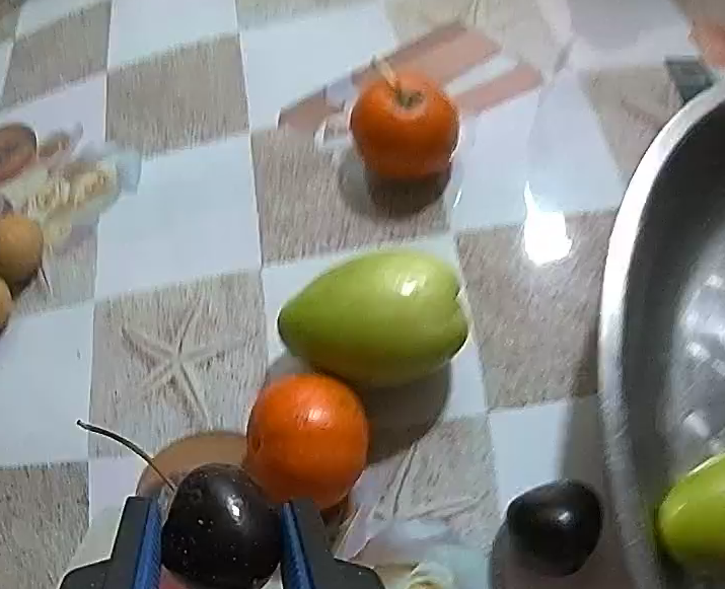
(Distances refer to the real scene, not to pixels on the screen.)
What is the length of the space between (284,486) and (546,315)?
9.9 centimetres

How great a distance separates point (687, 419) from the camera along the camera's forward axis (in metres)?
0.17

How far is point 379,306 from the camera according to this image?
16.7 cm

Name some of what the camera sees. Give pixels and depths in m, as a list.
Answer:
- green mango (375, 319): 0.167 m
- dark cherry (221, 541): 0.107 m

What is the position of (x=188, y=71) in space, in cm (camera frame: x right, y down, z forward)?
(-7.4, -10.3, 26.3)

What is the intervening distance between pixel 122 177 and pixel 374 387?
0.14m

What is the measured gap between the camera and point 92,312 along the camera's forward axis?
21.9 cm

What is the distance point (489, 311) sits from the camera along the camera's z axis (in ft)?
0.65

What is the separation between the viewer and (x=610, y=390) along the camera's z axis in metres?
0.15

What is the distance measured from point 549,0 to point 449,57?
6.1 cm

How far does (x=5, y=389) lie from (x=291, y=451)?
0.13 meters

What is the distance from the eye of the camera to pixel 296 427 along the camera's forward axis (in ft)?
0.52

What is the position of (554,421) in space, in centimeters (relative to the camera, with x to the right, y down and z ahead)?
(6.0, 3.7, 18.2)

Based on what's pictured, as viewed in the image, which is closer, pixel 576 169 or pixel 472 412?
pixel 472 412

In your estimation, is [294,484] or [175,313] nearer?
[294,484]

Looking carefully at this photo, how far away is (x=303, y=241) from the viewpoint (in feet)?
0.72

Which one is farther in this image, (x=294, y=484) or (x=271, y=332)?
(x=271, y=332)

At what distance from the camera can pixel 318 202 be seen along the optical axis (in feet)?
0.74
